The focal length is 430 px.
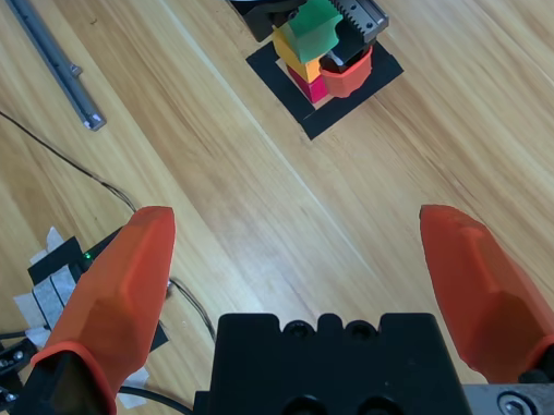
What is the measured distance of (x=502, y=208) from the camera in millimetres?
344

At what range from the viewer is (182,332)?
372 mm

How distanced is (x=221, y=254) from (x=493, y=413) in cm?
31.5

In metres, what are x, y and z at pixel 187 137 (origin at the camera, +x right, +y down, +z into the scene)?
(-0.083, -0.065, 0.395)

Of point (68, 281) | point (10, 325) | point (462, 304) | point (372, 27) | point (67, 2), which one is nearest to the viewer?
point (462, 304)

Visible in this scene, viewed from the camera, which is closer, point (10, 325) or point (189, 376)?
point (189, 376)

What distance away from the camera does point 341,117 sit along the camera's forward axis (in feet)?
1.230

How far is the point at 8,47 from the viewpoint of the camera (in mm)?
440

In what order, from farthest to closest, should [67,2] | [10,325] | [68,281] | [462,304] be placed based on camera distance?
1. [67,2]
2. [10,325]
3. [68,281]
4. [462,304]

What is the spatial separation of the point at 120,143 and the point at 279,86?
0.160m

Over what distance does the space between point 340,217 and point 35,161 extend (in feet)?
0.986

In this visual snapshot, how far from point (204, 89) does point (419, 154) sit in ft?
0.668

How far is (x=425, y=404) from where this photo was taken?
0.219 ft

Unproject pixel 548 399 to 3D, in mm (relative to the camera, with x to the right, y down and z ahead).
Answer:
(47, 33, 74)

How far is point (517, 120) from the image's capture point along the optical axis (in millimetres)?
350

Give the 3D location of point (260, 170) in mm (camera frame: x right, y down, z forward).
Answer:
(-15, -33, 380)

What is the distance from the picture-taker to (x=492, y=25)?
36.4 centimetres

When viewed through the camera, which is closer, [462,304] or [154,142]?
[462,304]

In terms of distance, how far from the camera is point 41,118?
42.2 centimetres

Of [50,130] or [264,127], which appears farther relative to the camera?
[50,130]

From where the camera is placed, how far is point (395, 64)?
0.373m

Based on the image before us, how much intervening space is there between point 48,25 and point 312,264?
364mm

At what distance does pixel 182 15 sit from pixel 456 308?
0.393 metres
